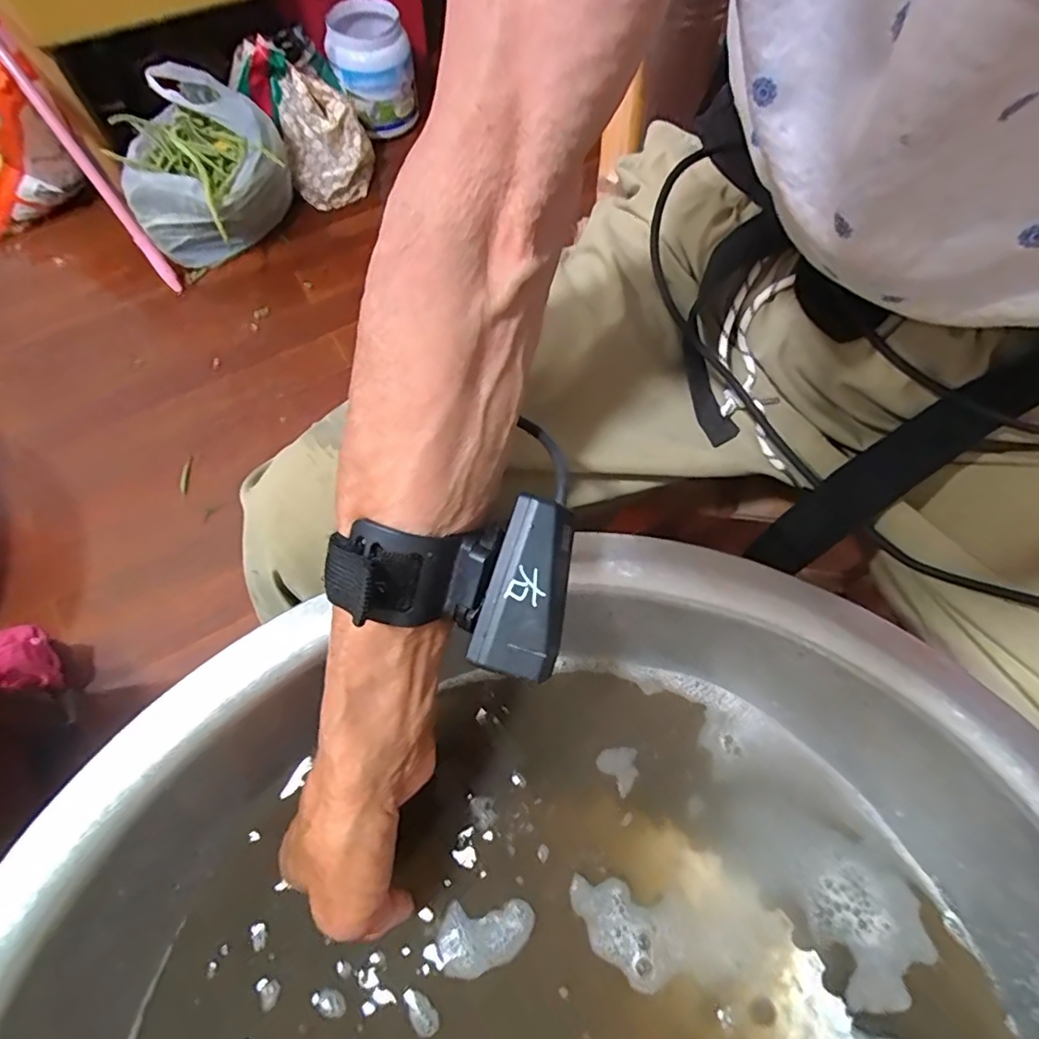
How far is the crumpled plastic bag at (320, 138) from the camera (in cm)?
96.3
